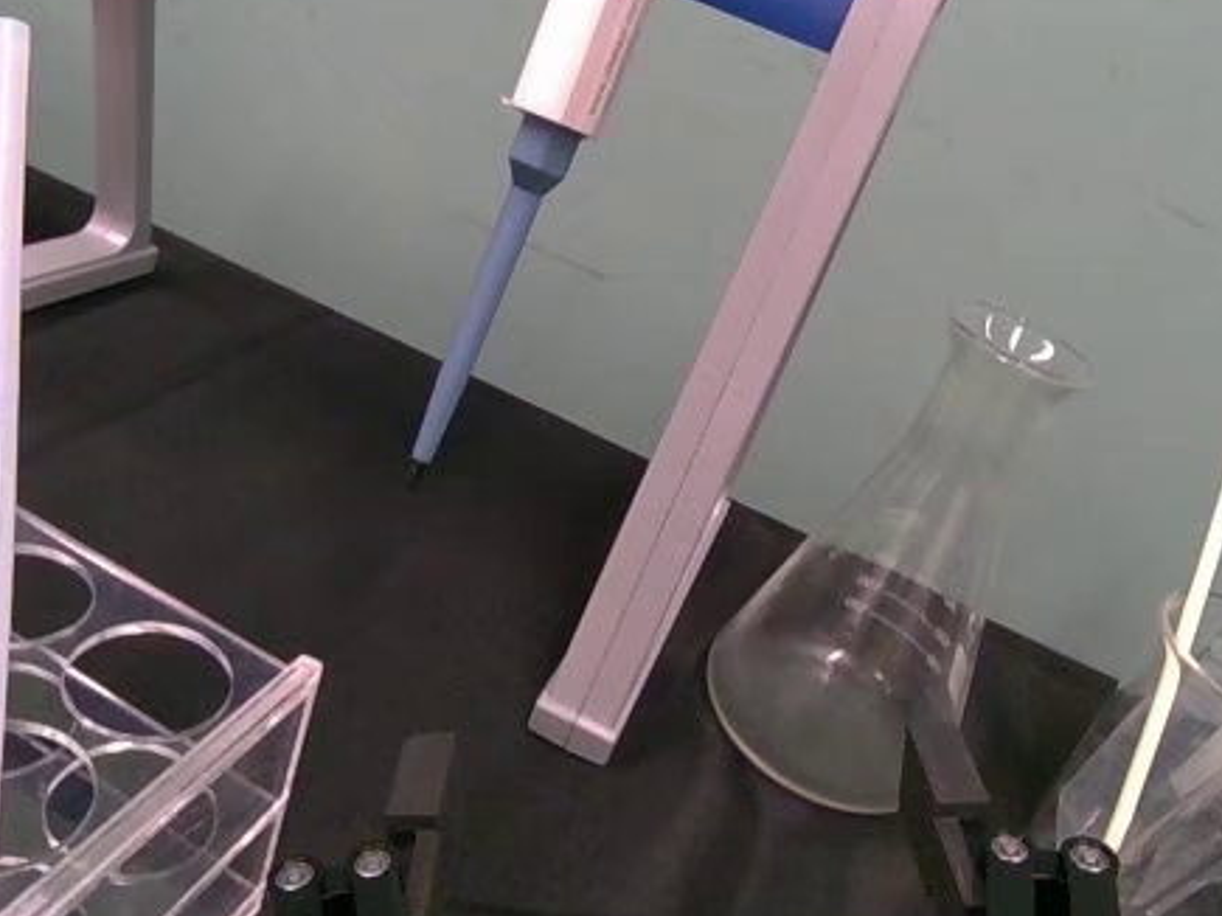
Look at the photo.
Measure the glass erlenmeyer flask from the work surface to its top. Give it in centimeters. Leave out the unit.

14.6

